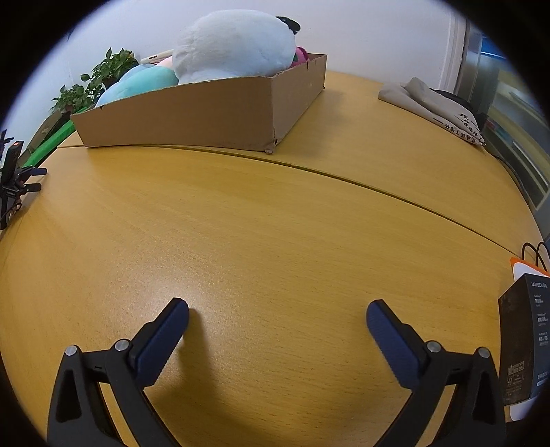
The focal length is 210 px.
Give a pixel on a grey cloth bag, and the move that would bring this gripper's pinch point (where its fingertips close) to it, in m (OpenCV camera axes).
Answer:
[437,107], offset (0.394, -0.360, 0.203)

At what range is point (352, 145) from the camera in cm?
22.8

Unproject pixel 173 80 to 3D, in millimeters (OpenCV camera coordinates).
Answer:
(-136, -207, 195)

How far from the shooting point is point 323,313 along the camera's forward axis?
0.116 meters

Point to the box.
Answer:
[206, 113]

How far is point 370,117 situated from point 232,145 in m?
0.251

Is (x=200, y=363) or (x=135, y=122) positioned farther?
(x=135, y=122)

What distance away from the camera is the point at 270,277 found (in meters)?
0.129

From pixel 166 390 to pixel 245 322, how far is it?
6.6 cm

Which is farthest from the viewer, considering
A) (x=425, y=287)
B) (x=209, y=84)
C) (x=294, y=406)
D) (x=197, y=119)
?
(x=197, y=119)

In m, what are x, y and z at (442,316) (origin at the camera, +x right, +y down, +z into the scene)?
(0.114, 0.054, 0.105)

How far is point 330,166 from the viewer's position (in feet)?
0.650

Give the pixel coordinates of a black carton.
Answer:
[526, 344]

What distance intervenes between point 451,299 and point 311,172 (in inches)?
6.56

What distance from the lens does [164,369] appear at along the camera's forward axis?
9.2cm

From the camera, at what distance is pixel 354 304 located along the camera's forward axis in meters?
0.118

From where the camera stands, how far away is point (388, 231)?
0.150 meters

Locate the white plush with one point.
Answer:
[234,45]

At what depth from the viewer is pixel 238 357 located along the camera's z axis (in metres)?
0.100

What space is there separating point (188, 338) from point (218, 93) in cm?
19.7

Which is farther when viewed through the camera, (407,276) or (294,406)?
(407,276)
